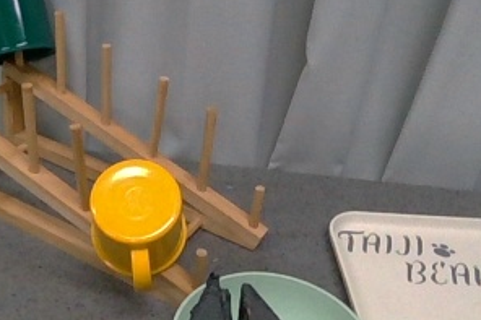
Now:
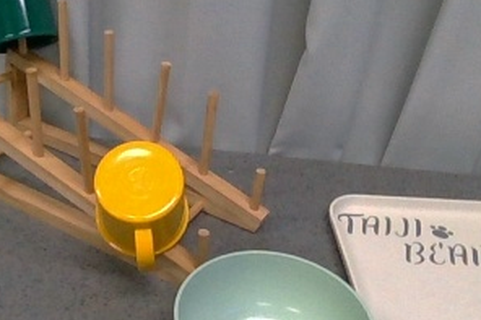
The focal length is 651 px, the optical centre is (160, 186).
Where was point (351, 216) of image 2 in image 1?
[352, 234]
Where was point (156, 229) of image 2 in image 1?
[153, 249]
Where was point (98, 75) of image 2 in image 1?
[95, 88]
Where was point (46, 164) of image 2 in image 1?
[41, 181]
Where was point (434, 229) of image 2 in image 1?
[436, 248]
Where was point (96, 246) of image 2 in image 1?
[92, 263]
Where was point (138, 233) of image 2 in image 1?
[135, 253]
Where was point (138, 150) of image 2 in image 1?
[135, 168]
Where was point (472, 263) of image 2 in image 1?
[474, 283]
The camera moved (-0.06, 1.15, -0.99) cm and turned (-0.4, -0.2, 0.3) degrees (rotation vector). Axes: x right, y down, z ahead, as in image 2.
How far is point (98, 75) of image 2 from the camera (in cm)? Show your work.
Same point in image 1: (95, 88)
Lens distortion: small
With the camera's turn undone = (95, 88) rotated by (0.4, 0.2, -0.3) degrees = (97, 84)
Disparity in y = 84 - 75 = 9 px, too small to triangulate
Estimated depth: about 70.2 cm
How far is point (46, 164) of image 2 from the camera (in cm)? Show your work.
Same point in image 1: (41, 181)
Lens distortion: small
With the camera's turn undone = (41, 181) rotated by (0.4, 0.2, -0.3) degrees = (43, 177)
Disparity in y = 177 - 164 = 13 px
Pixels from centre = 177 - 186 = -9 px
Depth = (focal length * move down - pixels from centre * move ahead) / disparity = (651 * 1.15 - (-9) * (-0.99)) / 13 = (748.65 - 8.91) / 13 = 739.74 / 13 = 56.9 cm
